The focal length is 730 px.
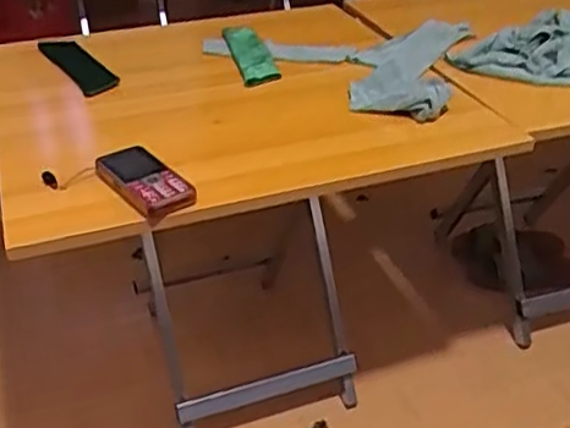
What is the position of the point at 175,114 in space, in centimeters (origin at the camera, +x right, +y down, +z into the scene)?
(-15.0, -13.7, 101.1)

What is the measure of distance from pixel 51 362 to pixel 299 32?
2.924 feet

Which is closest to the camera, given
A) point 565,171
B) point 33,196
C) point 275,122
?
point 33,196

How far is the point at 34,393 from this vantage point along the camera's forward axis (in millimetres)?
1612

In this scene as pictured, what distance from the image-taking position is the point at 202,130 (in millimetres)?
928

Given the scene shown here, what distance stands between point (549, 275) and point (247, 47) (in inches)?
33.14

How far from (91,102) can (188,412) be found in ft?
1.569

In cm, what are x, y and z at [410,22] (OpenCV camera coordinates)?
(25.4, -38.7, 147.8)

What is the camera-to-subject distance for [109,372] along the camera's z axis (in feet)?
5.178

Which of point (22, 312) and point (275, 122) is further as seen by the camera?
point (22, 312)

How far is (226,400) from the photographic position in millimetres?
1126

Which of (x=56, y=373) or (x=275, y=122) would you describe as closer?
(x=275, y=122)

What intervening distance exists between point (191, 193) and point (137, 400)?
95.2 cm

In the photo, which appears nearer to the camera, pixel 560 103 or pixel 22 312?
pixel 560 103

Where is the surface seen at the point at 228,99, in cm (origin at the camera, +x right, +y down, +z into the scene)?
(-8.0, -16.1, 103.4)

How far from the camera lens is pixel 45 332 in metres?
1.608

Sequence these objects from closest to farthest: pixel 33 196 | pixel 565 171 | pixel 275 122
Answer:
pixel 33 196 < pixel 275 122 < pixel 565 171

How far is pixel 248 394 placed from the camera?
3.696ft

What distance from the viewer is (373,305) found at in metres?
1.580

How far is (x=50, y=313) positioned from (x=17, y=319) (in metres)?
0.079

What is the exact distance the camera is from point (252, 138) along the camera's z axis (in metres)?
0.933

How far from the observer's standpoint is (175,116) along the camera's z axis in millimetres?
1007

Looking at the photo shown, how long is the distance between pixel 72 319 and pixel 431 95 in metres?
1.022
